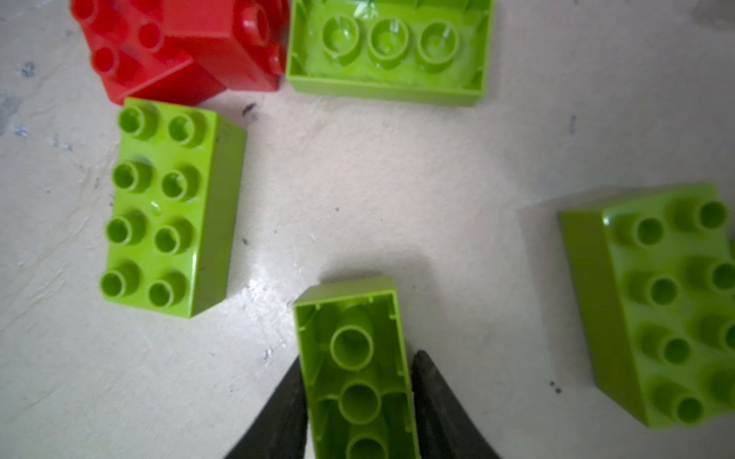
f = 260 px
Input: Turn the image upside down: which of the lime green lego at pixel <177, 169> or the red lego at pixel <231, 34> would now appear higher?
[A] the red lego
[B] the lime green lego
Output: [B] the lime green lego
Input: With the camera held level facing north, which way from centre lies the lime green lego at pixel <177, 169>, west or east?
[A] east
[B] west
Output: [B] west
Input: If this photo were printed on thin paper and viewed from the front, which side would the lime green lego at pixel <177, 169> be on, left or right?
[A] left
[B] right
Output: [A] left
